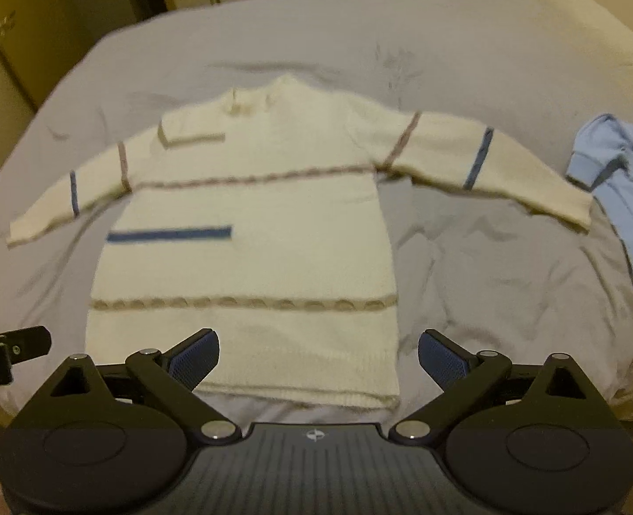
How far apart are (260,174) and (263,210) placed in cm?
7.2

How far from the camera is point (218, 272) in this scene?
42.2cm

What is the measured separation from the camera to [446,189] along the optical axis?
482 millimetres

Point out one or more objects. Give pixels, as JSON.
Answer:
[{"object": "crumpled light blue garment", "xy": [626, 185]}]

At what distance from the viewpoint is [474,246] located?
425mm

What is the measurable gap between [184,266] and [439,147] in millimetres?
438

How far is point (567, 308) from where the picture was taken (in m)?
0.356

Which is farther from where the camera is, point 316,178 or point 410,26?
point 410,26

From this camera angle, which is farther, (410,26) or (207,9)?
(207,9)

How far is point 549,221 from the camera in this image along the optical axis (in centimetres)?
42.8

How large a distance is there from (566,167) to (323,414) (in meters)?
0.585

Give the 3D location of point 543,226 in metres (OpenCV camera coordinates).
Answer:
(0.357, -0.050, 0.425)

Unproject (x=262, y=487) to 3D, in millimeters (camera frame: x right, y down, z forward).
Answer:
(-9, 37, 43)

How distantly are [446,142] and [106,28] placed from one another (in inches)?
132.43

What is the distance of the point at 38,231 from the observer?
504 millimetres

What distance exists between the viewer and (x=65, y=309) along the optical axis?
16.59 inches

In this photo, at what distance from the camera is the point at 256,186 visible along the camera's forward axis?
1.642ft

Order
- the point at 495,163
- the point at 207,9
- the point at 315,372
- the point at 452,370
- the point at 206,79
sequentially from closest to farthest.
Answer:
the point at 452,370
the point at 315,372
the point at 495,163
the point at 206,79
the point at 207,9
